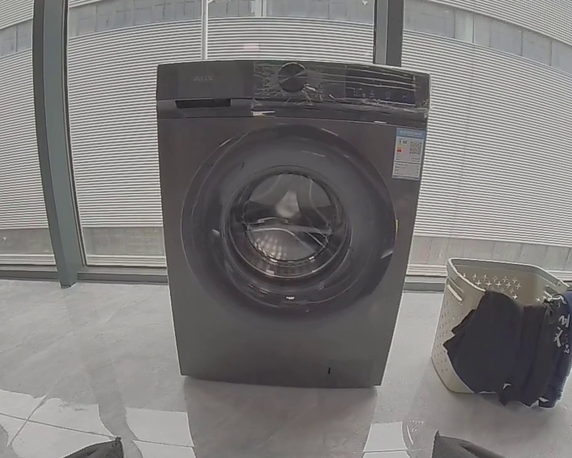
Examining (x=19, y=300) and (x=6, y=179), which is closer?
(x=19, y=300)

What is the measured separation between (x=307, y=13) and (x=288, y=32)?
0.114 metres

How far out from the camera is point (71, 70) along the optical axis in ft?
4.312

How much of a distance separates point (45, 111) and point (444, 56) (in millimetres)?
1778

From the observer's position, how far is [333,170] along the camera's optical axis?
685mm

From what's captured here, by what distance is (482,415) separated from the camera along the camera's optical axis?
29.72 inches

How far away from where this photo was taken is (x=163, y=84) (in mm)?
658

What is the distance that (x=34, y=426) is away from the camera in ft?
2.035

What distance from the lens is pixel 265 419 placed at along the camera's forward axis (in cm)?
75.0

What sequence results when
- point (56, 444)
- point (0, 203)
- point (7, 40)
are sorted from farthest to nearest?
point (0, 203), point (7, 40), point (56, 444)

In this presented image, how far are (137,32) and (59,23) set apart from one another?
15.57 inches

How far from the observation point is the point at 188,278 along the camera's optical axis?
77.7 cm

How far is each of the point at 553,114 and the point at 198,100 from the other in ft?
5.810

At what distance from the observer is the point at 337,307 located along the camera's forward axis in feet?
2.521

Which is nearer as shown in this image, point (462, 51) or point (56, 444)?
point (56, 444)

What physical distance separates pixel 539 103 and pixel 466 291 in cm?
128.3

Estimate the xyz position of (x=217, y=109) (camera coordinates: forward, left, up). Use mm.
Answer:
(673, 139, 252)

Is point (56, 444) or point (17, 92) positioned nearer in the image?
point (56, 444)

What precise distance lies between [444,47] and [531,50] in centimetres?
49.5

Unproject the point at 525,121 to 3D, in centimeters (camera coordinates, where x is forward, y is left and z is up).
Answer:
(143.4, -118.9, 56.9)

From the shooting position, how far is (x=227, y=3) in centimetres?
126.4

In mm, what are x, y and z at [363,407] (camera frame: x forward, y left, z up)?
(800, -216, -477)

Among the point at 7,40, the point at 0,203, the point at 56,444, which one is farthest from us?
the point at 0,203
